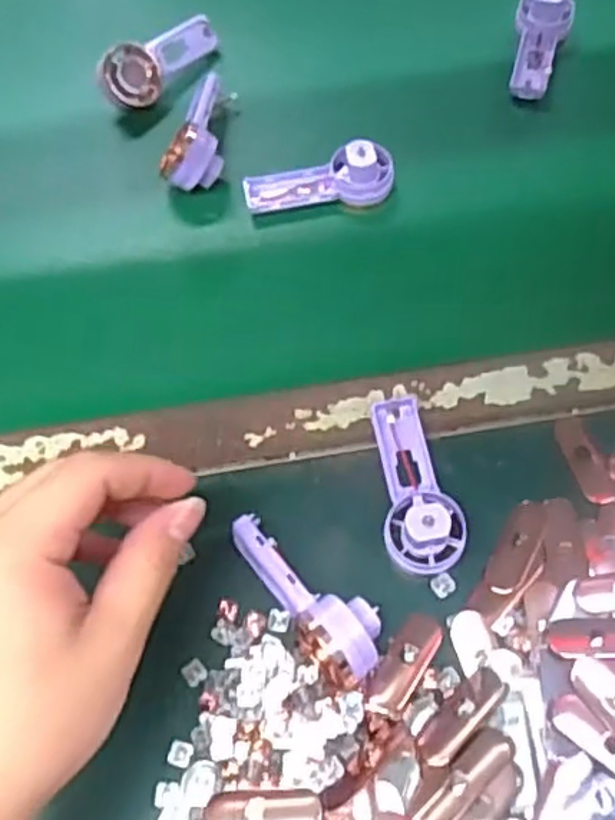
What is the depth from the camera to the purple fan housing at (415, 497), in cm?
41.2
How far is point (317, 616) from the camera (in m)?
0.363
